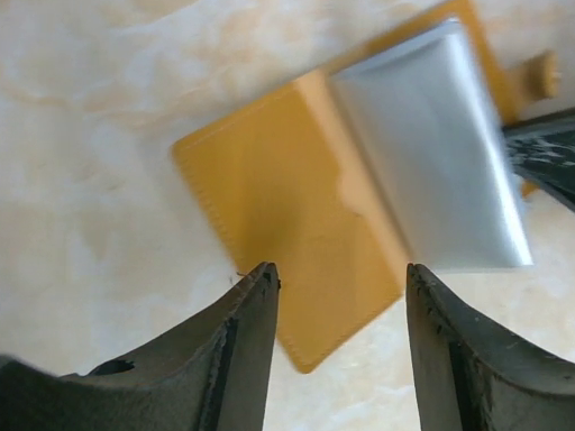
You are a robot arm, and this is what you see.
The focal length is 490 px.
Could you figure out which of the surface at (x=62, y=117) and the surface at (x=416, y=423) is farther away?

That's the surface at (x=416, y=423).

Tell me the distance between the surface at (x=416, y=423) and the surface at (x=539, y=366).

They're about 184 mm apart.

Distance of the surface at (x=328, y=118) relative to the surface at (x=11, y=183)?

Close to 118 mm.

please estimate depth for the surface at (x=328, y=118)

Close to 193 mm.

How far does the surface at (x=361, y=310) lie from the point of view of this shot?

211 mm from the camera.

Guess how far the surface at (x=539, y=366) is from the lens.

Somewhere near 73 mm.

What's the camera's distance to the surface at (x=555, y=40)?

Its depth is about 234 mm.

